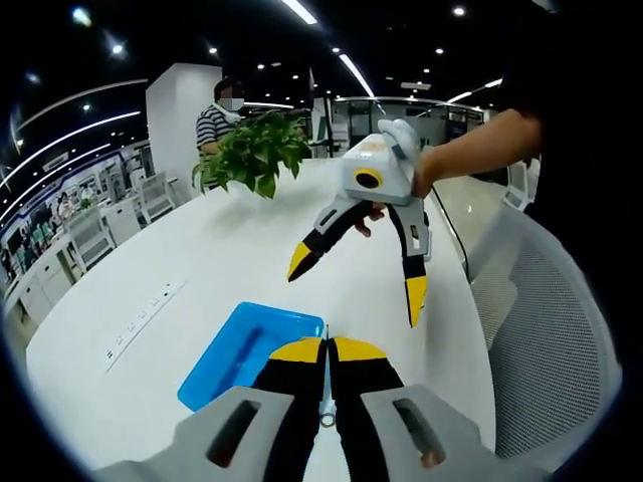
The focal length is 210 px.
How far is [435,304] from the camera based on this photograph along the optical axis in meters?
0.305

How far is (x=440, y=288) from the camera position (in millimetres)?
335

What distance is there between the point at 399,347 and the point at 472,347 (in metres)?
0.113

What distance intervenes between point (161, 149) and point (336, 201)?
3481mm

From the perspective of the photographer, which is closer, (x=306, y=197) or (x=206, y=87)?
(x=306, y=197)

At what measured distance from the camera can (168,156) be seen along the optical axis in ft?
7.554

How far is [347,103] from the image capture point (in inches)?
199.54

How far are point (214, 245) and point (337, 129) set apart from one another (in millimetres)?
6002

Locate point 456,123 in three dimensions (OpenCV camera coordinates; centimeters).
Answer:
(363.8, -333.4, 439.6)

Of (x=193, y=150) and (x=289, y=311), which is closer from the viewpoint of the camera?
(x=289, y=311)

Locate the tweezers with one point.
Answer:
(327, 387)

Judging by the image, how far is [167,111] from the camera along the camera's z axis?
6.487 ft

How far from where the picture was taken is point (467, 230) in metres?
2.082

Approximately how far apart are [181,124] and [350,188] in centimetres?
322.5

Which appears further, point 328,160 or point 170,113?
point 170,113

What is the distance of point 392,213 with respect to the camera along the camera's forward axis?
23.0cm

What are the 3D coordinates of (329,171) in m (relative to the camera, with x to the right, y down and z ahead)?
(0.019, -0.441, 1.263)

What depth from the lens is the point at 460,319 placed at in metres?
0.268
